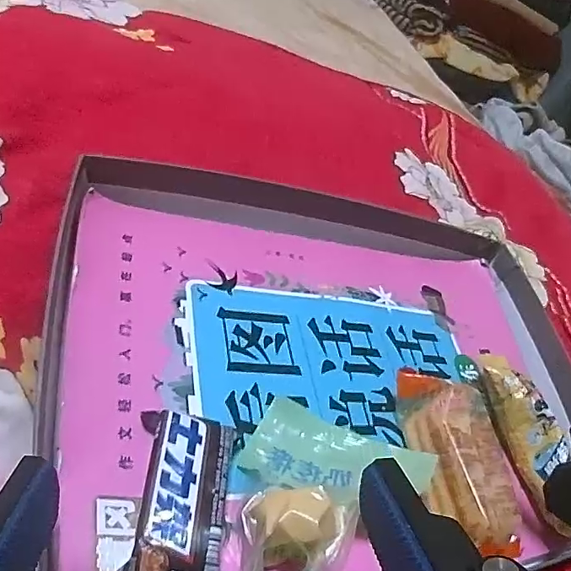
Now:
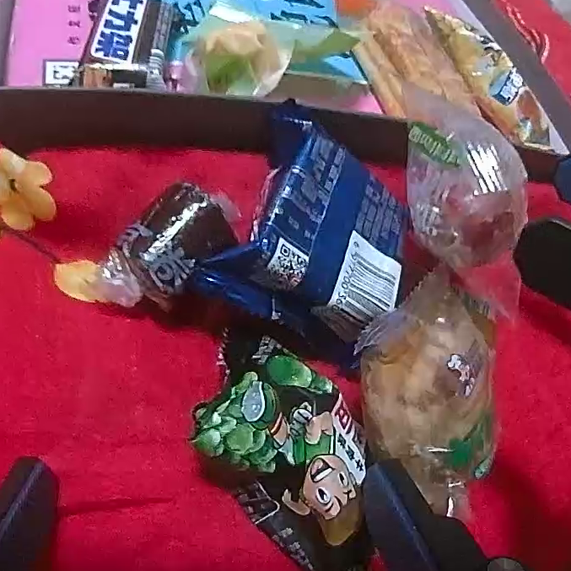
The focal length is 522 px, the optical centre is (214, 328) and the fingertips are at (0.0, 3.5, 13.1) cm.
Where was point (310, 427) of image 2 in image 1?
out of view
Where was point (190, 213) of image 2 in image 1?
out of view
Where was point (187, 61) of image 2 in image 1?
[244, 515]
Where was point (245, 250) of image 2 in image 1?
out of view
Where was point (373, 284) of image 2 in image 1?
out of view
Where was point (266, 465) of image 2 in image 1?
out of view
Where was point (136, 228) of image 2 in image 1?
out of view
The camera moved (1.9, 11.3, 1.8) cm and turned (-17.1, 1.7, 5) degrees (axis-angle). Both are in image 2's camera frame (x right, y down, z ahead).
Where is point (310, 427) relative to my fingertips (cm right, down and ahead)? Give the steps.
In image 1: out of view, so can't triangulate
Depth by eye ≈ 12.4 cm
Right of the camera = (x - centre x) · depth / focal length = (310 - 214) · 12.4 / 522 = 2.3 cm
Down from the camera = (y - centre y) · depth / focal length = (427 - 328) · 12.4 / 522 = 2.4 cm
From the fingertips = (right, down, depth) - fingertips = (2.3, 2.4, 12.4) - (0.0, 3.5, 13.1) = (2.3, -1.1, -0.7) cm
Between the fingers? maybe
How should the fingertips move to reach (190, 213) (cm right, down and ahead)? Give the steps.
In image 1: out of view, so can't triangulate
Depth by eye ≈ 13.9 cm
Right of the camera = (x - centre x) · depth / focal length = (190 - 214) · 13.9 / 522 = -0.6 cm
Down from the camera = (y - centre y) · depth / focal length = (213 - 328) · 13.9 / 522 = -3.1 cm
From the fingertips = (right, down, depth) - fingertips = (-0.6, -3.1, 13.9) - (0.0, 3.5, 13.1) = (-0.6, -6.6, 0.8) cm
Between the fingers? no
